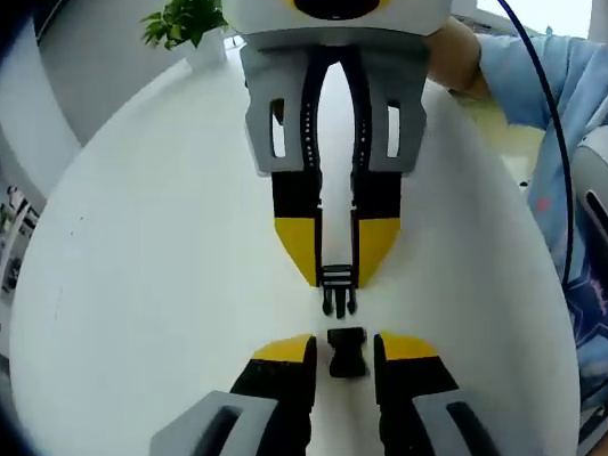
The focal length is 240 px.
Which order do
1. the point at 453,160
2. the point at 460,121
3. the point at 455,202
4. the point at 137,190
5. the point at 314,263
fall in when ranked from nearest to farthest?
the point at 314,263 < the point at 455,202 < the point at 453,160 < the point at 460,121 < the point at 137,190

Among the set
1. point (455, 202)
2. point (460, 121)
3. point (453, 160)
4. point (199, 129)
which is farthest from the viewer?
point (199, 129)

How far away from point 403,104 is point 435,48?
0.598 feet

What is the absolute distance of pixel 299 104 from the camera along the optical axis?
0.091 m

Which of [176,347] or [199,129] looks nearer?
[176,347]

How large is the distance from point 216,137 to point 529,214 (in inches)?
13.77

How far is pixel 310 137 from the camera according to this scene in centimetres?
10.3

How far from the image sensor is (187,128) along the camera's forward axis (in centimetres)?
32.9

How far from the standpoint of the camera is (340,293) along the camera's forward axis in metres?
0.134

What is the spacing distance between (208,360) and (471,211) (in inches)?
8.39

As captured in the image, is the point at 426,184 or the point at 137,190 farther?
the point at 137,190

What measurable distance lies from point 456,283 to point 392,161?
89 mm

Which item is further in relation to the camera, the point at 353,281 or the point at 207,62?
the point at 207,62

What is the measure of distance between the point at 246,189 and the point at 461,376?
0.212m

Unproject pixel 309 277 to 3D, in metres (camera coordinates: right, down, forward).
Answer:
(0.003, 0.026, 0.127)

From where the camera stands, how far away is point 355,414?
0.097 metres

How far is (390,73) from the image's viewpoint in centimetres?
8.0

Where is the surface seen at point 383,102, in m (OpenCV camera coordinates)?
(0.032, -0.052, 0.086)

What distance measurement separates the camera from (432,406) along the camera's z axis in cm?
4.8

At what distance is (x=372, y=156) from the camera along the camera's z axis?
3.79 inches

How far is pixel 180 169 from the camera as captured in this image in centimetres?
25.9

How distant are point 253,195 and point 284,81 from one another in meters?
0.125

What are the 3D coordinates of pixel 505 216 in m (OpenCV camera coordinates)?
(0.155, -0.009, 0.139)
